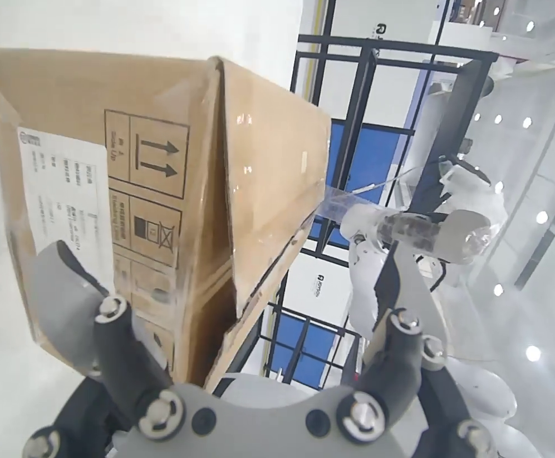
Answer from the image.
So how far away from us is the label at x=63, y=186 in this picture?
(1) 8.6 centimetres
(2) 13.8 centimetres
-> (2) 13.8 centimetres
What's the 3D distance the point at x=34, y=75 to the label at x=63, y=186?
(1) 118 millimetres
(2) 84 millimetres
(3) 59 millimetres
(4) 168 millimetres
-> (3) 59 millimetres
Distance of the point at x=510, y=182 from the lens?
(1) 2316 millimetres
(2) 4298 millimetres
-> (2) 4298 millimetres
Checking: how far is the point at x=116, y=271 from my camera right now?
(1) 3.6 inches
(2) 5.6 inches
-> (2) 5.6 inches
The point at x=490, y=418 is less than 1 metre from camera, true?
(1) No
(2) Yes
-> (2) Yes
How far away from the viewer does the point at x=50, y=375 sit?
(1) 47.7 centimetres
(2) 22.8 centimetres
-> (2) 22.8 centimetres
